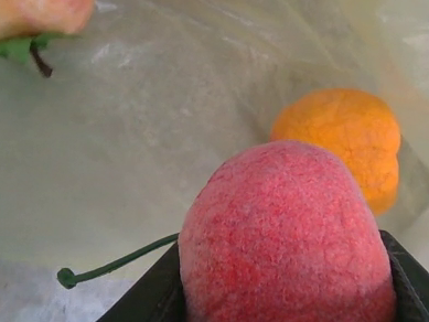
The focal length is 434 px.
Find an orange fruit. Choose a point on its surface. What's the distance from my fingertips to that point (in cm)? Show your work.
Where the fingertips would meet: at (285, 254), depth: about 9.6 cm
Orange fruit: at (342, 138), depth: about 19.2 cm
Ahead = object depth - fingertip depth = 19.2 - 9.6 = 9.6 cm
Right of the fingertips: about 2.6 cm
Down from the fingertips: about -1.8 cm
Distance = sqrt(ahead^2 + right^2 + down^2) = sqrt(9.6^2 + 2.6^2 + (-1.8)^2) = 10.1 cm
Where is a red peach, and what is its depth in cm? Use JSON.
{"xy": [284, 252], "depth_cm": 7.2}
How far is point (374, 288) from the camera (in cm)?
7.2
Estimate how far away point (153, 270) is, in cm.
7.4
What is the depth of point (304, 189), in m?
0.079
